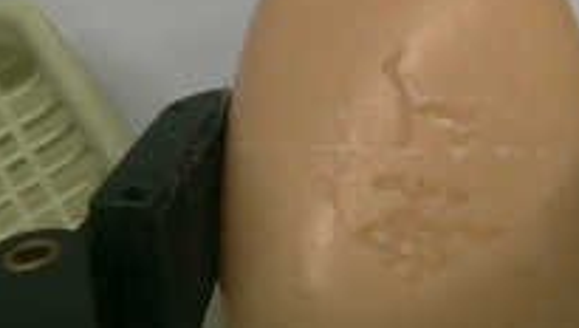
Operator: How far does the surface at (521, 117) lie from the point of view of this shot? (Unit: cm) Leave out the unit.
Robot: 7.7
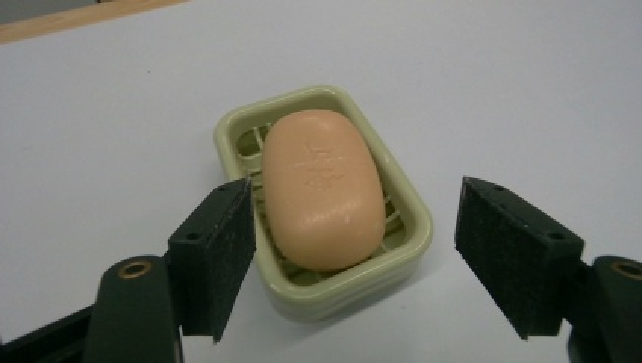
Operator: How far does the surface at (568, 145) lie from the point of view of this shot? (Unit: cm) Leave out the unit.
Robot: 21.8
